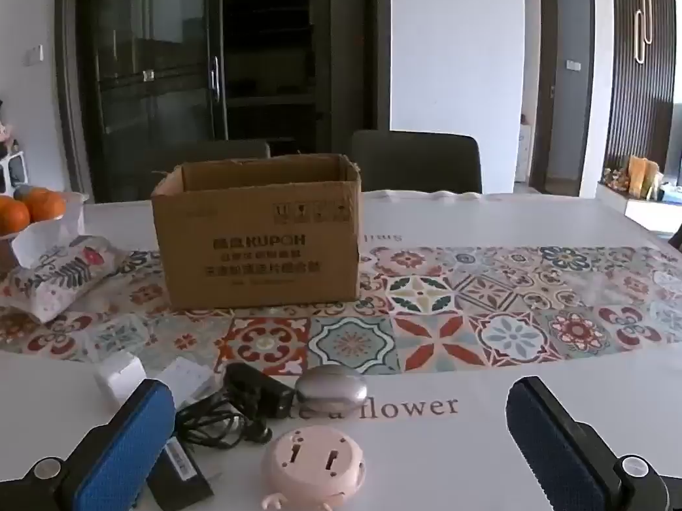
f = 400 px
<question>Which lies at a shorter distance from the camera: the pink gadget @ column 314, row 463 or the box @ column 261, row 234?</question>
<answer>the pink gadget</answer>
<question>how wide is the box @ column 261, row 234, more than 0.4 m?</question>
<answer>no</answer>
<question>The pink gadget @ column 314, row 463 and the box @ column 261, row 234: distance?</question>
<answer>roughly 0.252 m</answer>
